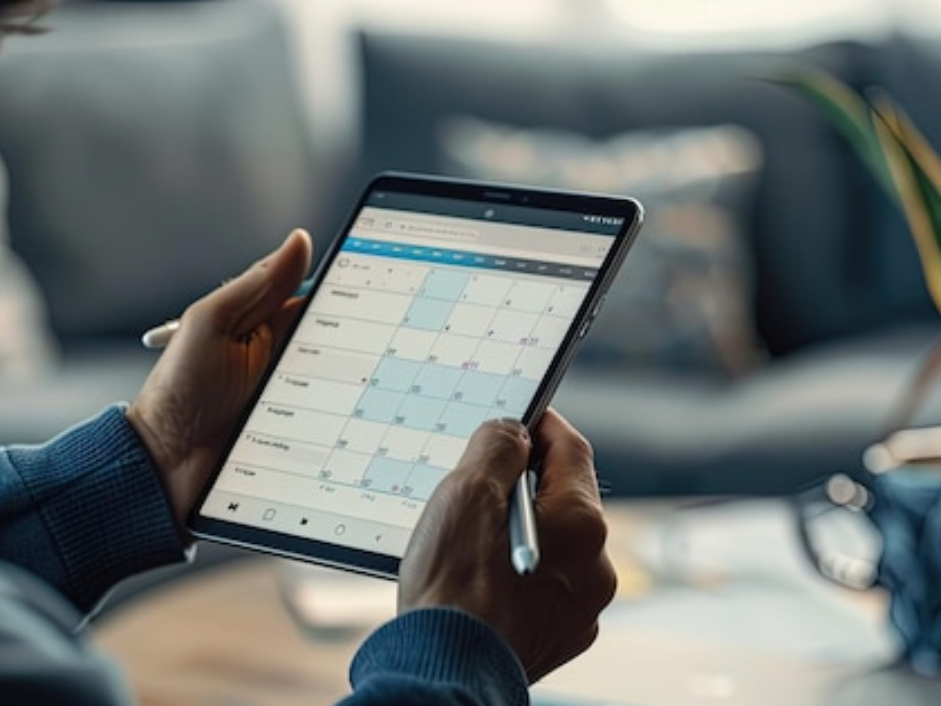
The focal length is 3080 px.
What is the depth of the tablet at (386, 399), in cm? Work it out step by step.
Opposite edges: (191, 532), (641, 207)
Physical size ≈ 28.8 cm
Size in the image = √((641 - 191)² + (532 - 207)²) = 555 px
Depth = focal length × physical size / size in the image = 3080 × 28.8 / 555 = 159.8 cm
